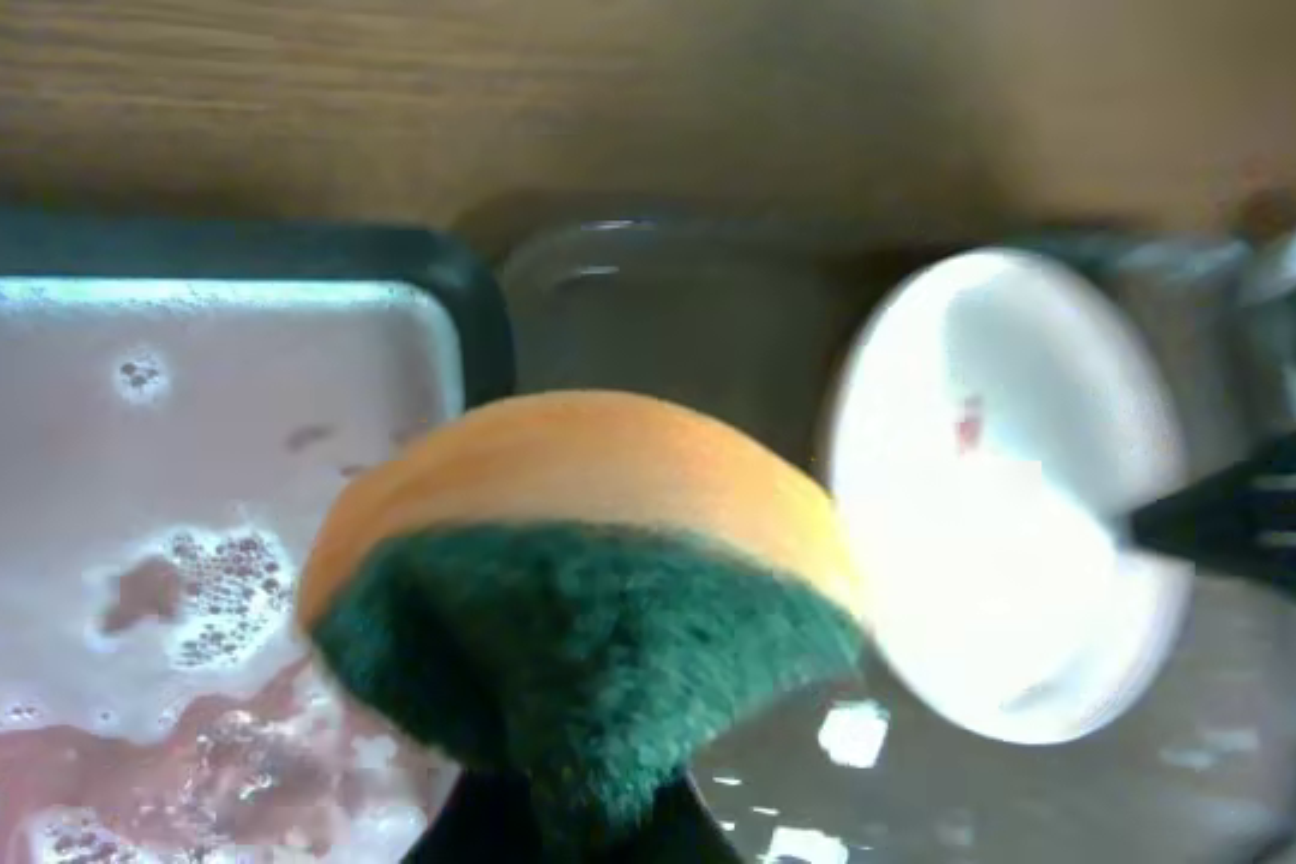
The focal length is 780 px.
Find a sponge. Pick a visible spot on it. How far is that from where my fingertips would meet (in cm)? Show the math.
Where the fingertips would meet: at (576, 709), depth ≈ 9.5 cm
Sponge: at (577, 591), depth ≈ 7.1 cm
Ahead = object depth - fingertip depth = 7.1 - 9.5 = -2.4 cm
Right of the fingertips ≈ 0.0 cm
Down from the fingertips ≈ -1.9 cm
Total distance = √(ahead² + right² + down²) = √((-2.4)² + 0.0² + (-1.9)²) = 3.1 cm
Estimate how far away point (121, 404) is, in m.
0.196
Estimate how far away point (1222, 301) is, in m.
0.435
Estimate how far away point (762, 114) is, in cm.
31.0
